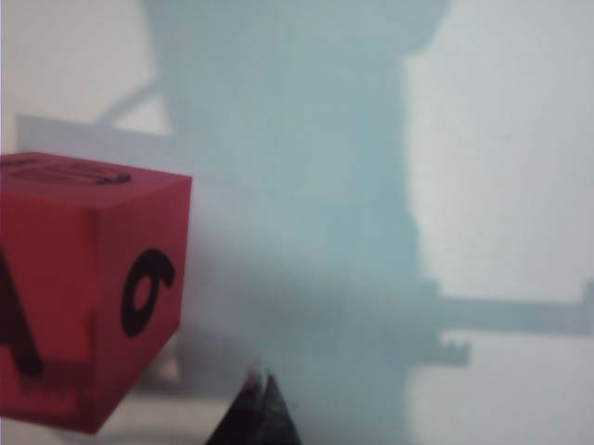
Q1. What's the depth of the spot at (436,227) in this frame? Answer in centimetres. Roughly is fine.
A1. 13 centimetres

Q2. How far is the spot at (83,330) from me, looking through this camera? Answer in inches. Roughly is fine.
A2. 3 inches

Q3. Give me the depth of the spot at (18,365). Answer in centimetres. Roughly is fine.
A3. 9 centimetres

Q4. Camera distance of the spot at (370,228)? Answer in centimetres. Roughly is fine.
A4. 13 centimetres

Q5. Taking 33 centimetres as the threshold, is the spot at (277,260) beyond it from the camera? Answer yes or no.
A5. no

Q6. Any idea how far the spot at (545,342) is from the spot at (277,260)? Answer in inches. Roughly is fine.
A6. 3 inches

